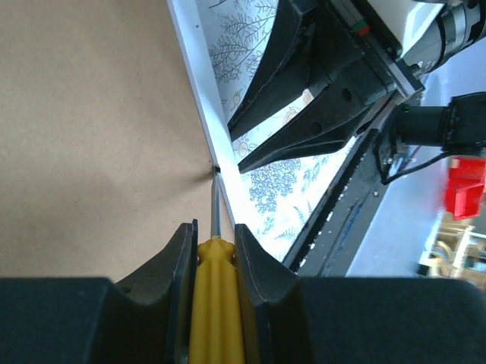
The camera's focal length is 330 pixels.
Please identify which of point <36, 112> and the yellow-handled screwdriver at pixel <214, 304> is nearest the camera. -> The yellow-handled screwdriver at pixel <214, 304> is closest.
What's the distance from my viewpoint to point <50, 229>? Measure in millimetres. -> Somewhere near 150 mm.
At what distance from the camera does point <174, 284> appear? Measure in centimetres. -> That's 7.6 cm.
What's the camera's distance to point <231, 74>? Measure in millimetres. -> Approximately 257 mm.
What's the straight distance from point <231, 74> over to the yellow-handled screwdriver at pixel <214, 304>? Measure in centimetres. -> My estimate is 20.6 cm.
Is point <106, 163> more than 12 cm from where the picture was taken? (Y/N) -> Y
